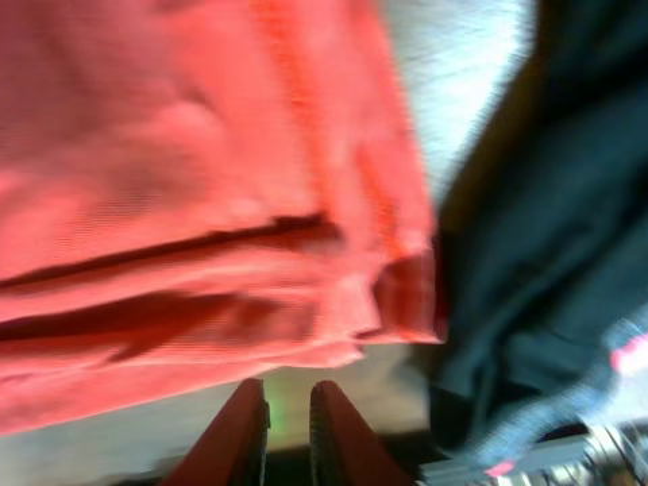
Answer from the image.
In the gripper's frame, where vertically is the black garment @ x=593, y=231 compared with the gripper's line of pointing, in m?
Up by 0.022 m
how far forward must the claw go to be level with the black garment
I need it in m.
Approx. 0.042 m
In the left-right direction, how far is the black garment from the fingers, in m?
Right by 0.087 m
